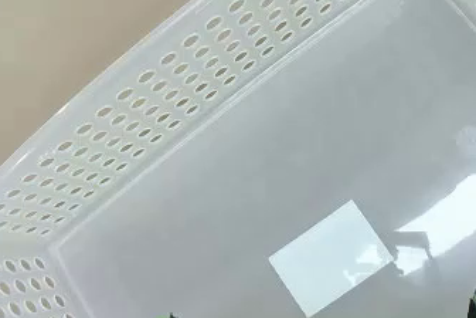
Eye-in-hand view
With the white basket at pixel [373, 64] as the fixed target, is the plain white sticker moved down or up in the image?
Up.
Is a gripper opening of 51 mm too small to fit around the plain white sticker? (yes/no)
No.
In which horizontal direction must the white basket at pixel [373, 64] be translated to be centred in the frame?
Left.
